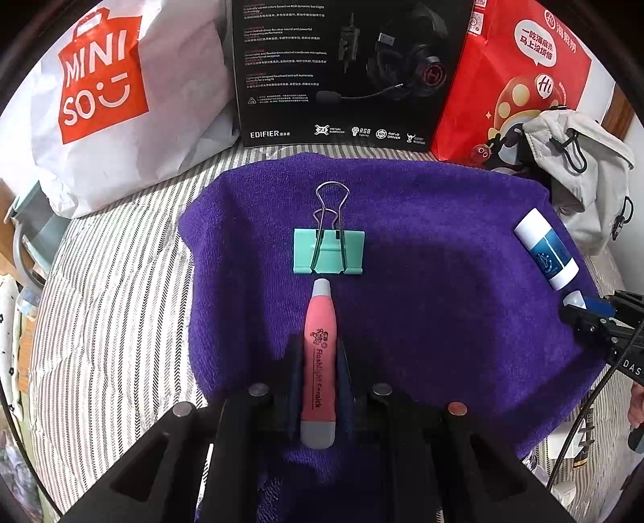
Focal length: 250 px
**The point at (448, 97) farther than the point at (226, 265) by in cm? Roughly is fine. Tell me briefly.**
The point at (448, 97) is farther by 6cm.

**what's the real distance the point at (433, 220) to the point at (307, 92)
Answer in cm. Roughly is fine. Tell me briefly.**
That's roughly 16cm.

**the point at (372, 151) vs the point at (255, 274), which is further away
Tell me briefly.**
The farther one is the point at (372, 151).

**Work out how far the point at (118, 206) is from the camera's viewpoint. Answer in cm. Roughly is fine. Tell me briefly.**
That's 18cm.

